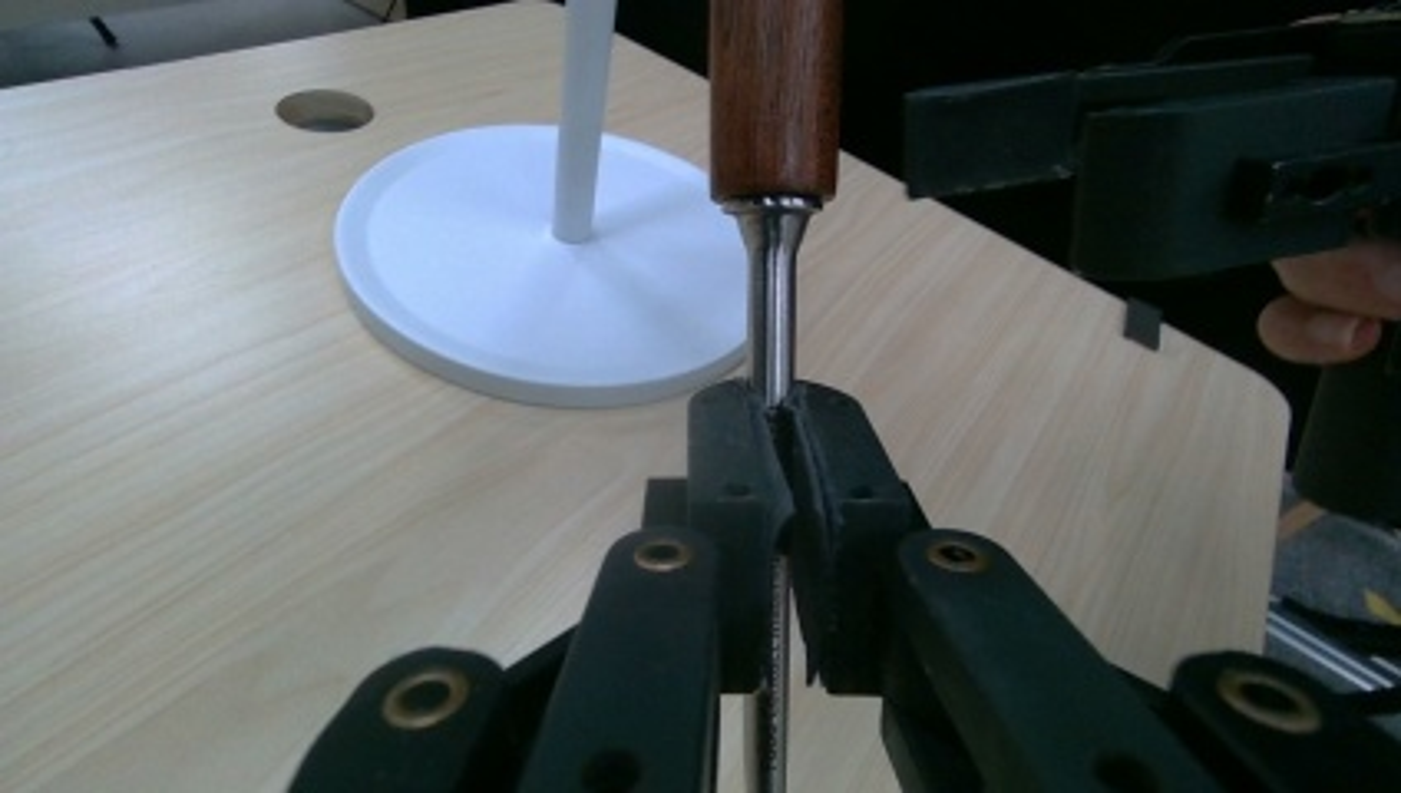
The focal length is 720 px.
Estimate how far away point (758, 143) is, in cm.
8.7
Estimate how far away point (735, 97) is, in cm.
8.7
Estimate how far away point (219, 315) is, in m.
0.283
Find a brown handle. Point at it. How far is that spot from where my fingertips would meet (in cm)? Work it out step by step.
Where the fingertips would meet: at (761, 444), depth: about 11.4 cm
Brown handle: at (774, 37), depth: about 8.8 cm
Forward = object depth - fingertip depth = 8.8 - 11.4 = -2.6 cm
Right of the fingertips: about 0.0 cm
Down from the fingertips: about -5.2 cm
Distance = sqrt(forward^2 + right^2 + down^2) = sqrt((-2.6)^2 + 0.0^2 + (-5.2)^2) = 5.8 cm
